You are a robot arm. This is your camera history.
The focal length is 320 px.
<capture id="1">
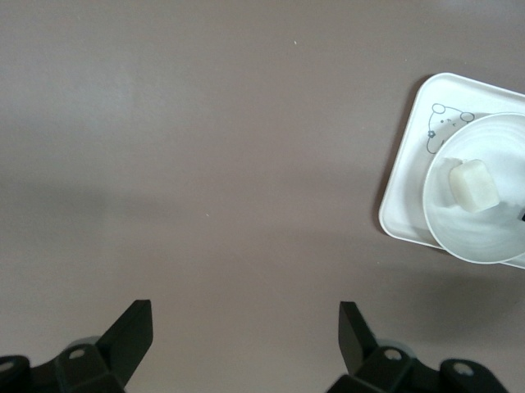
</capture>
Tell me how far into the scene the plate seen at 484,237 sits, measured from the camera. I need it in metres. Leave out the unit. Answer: 0.447
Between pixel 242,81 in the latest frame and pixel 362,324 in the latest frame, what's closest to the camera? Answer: pixel 362,324 in the latest frame
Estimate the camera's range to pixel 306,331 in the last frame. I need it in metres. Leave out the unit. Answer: 0.466
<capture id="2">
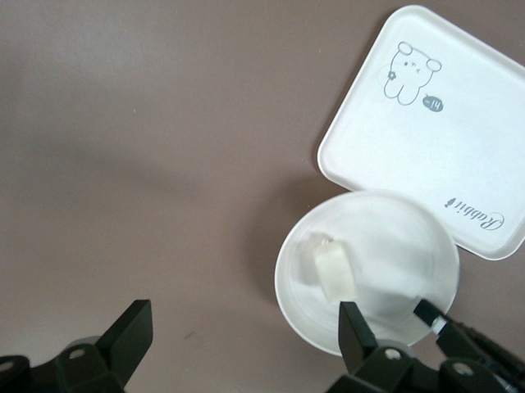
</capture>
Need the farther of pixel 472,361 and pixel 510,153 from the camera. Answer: pixel 510,153
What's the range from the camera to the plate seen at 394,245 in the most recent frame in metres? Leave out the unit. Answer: 0.417
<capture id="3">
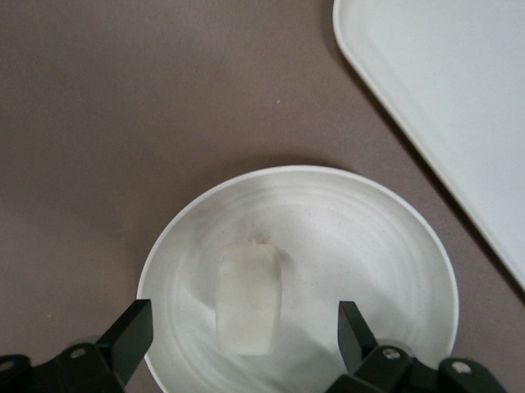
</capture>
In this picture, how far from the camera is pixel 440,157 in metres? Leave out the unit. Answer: 0.193
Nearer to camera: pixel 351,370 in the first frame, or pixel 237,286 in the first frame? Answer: pixel 351,370 in the first frame
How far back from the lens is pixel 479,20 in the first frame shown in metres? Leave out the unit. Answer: 0.394
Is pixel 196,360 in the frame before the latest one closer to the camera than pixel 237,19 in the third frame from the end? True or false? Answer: false
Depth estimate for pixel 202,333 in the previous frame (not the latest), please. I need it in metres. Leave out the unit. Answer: 0.457
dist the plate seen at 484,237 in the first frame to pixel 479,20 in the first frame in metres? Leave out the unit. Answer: 0.287
